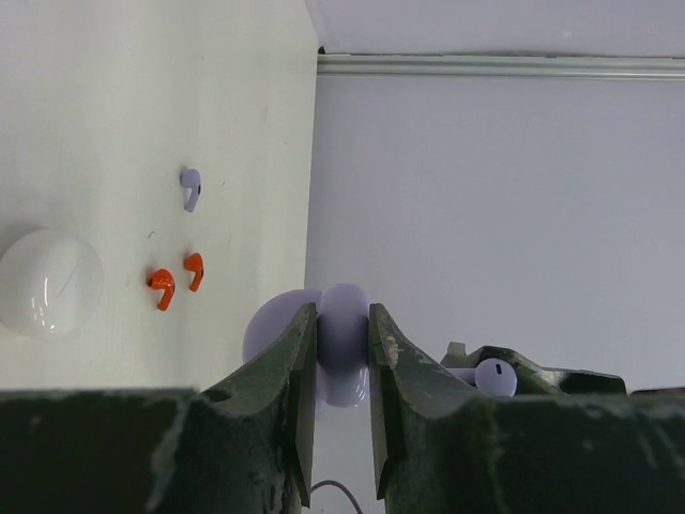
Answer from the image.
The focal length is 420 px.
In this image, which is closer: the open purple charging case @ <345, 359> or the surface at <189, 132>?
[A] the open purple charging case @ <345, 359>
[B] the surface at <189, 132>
A
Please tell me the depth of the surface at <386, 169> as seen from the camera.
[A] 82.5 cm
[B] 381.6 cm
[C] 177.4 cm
A
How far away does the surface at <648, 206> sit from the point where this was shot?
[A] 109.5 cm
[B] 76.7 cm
B
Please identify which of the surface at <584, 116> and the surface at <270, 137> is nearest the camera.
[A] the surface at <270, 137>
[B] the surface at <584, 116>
A
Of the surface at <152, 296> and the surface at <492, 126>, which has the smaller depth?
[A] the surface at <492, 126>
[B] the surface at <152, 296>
B
